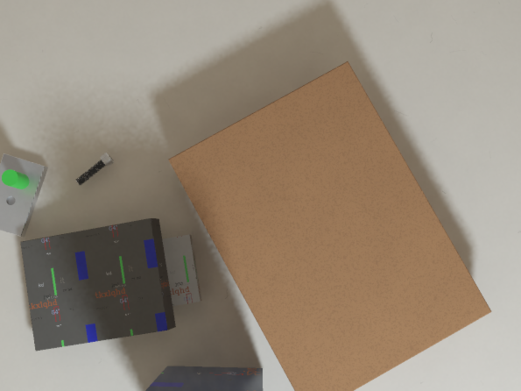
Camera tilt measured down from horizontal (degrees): 85 deg
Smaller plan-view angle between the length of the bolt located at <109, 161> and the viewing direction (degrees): 52 deg
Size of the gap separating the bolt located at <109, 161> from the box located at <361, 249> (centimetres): 6 centimeters
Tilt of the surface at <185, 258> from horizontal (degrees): 0 deg
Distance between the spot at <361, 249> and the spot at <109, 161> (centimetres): 24 centimeters
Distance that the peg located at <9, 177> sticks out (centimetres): 3 centimeters
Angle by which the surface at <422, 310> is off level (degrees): 0 deg
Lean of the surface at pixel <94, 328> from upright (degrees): 80 deg
